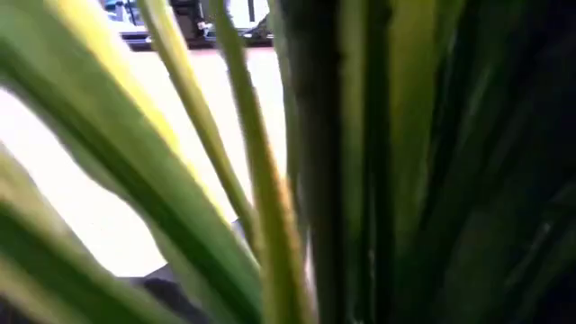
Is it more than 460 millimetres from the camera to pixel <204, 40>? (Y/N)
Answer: Y
